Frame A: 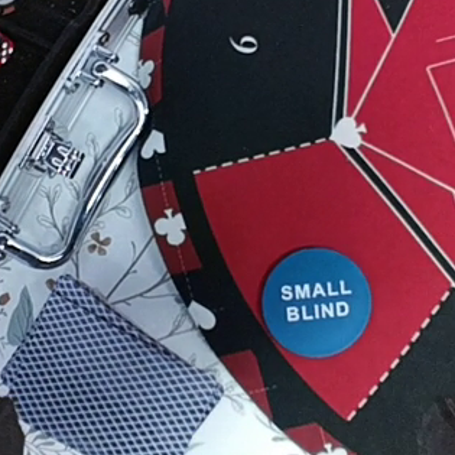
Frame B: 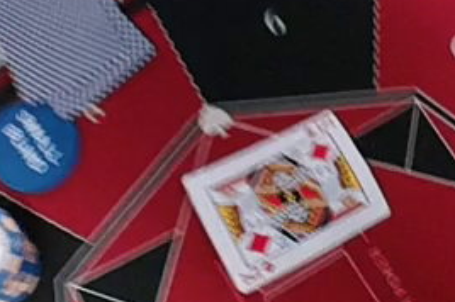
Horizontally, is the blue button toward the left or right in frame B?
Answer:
left
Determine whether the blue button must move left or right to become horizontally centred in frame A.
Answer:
left
